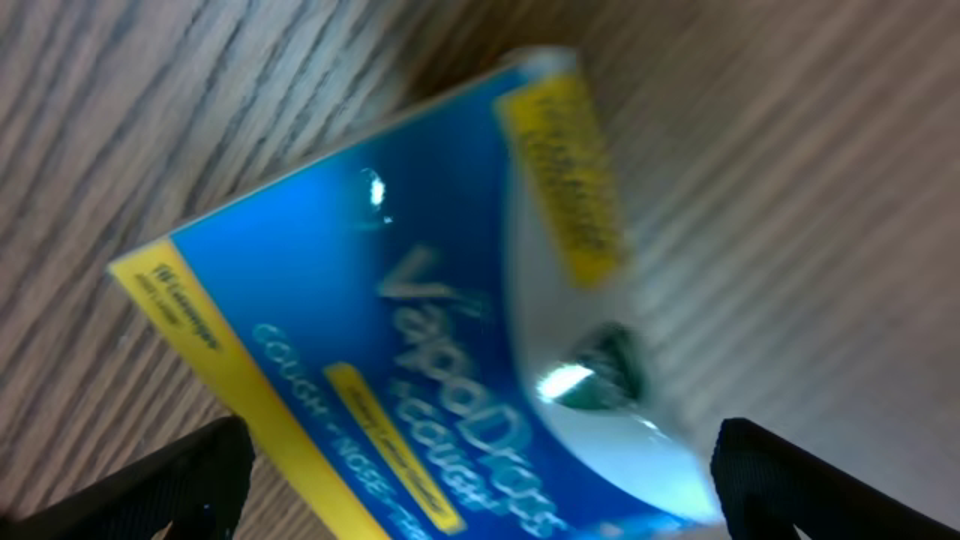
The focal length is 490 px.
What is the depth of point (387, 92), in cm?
9.6
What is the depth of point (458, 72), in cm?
9.6
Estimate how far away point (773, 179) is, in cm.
11.1
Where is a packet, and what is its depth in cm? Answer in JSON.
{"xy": [387, 302], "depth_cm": 8.3}
